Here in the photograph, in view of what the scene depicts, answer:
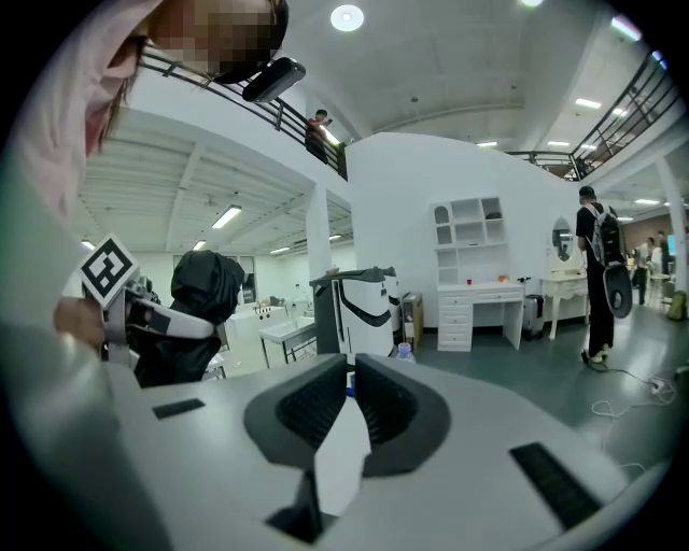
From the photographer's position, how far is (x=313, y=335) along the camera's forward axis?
1.865 m

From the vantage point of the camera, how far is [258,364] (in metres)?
2.156

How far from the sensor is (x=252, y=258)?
563.4 centimetres

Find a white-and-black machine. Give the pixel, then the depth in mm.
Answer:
(361,306), 1328 mm

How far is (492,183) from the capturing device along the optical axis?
1.729 metres

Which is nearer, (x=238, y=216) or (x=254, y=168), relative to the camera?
(x=254, y=168)

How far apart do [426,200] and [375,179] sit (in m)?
0.997

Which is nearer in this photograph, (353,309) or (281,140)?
(353,309)

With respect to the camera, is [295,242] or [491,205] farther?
[295,242]

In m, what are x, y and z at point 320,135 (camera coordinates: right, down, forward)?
(-0.555, -2.547, 2.434)

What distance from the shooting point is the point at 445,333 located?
1.707 metres

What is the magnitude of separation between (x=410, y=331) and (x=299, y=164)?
2531 millimetres

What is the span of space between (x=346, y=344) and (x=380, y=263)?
5.300 ft

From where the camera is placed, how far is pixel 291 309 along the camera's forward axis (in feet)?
20.387

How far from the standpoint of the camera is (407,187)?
92.81 inches

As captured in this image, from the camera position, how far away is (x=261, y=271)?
5658mm

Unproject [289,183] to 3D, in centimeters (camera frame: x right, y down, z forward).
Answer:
(-100.3, -147.7, 237.2)

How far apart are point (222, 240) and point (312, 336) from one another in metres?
4.681
